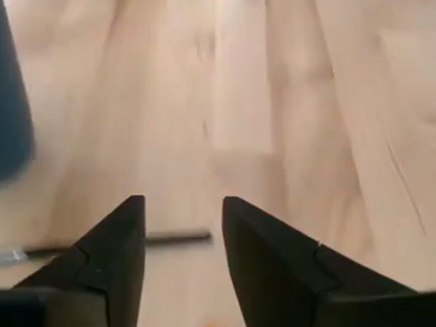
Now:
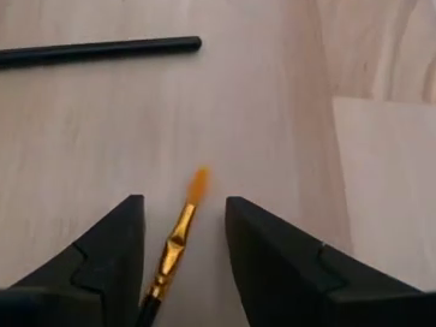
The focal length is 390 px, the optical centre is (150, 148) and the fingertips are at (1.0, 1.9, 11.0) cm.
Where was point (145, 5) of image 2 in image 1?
[175, 203]
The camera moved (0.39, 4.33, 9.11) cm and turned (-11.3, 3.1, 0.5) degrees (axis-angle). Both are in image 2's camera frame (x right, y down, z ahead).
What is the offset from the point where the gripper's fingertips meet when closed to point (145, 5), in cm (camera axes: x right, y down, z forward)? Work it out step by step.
Match in image 1: (175, 203)
Lens distortion: small
Corrected for the turn = (175, 203) rotated by (11.3, -3.1, -0.5) degrees = (154, 126)
Shift in y = 126 - 5 = 121 px
Pixels from centre = 126 - 148 = -22 px
Depth = (focal length * move down - pixels from centre * move ahead) / shift = (390 * 4.33 - (-22) * 9.11) / 121 = (1688.7 - (-200.42)) / 121 = 1889.12 / 121 = 15.6 cm
Right of the camera = (x - centre x) * depth / focal length = (145 - 150) * 15.6 / 390 = -0.2 cm
Down from the camera = (y - centre y) * depth / focal length = (5 - 148) * 15.6 / 390 = -5.7 cm
From the fingertips = (right, down, depth) - fingertips = (-0.2, -5.7, 15.6) - (1.0, 1.9, 11.0) = (-1.2, -7.6, 4.6) cm
Between the fingers? no
